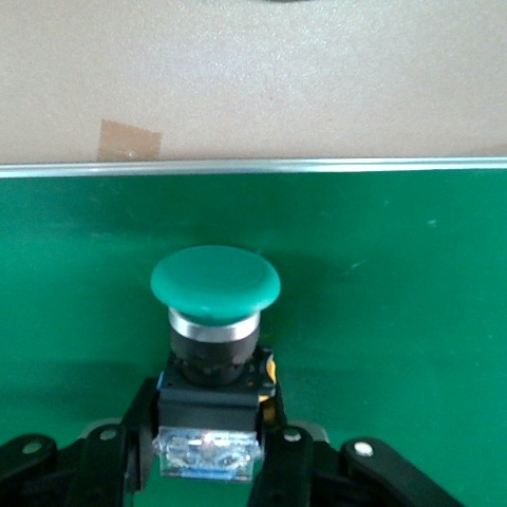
Query: To pick up the green-capped button, how wide is it across, in cm?
Result: Side to side, the width of the green-capped button is about 3.9 cm.
